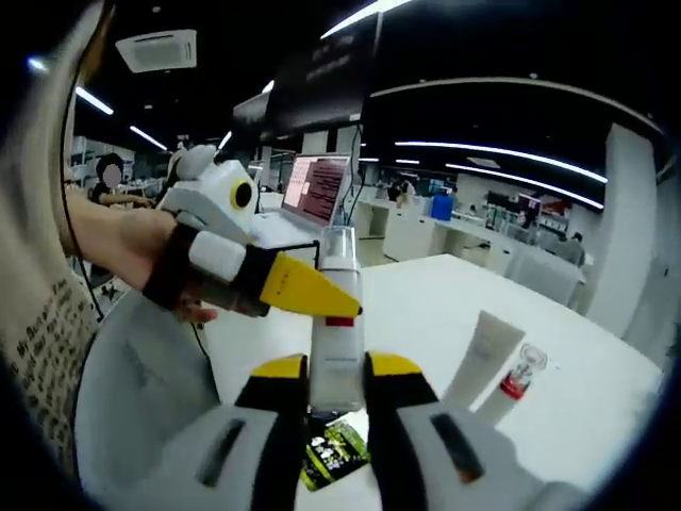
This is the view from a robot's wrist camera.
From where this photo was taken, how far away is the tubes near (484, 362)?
Roughly 18.6 centimeters

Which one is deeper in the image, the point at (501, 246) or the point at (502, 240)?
The point at (502, 240)

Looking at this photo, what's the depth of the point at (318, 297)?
Roughly 11.0 centimeters

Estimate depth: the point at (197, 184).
Roughly 13.9 centimeters

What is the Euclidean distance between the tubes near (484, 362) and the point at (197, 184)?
Roughly 32.2 centimeters

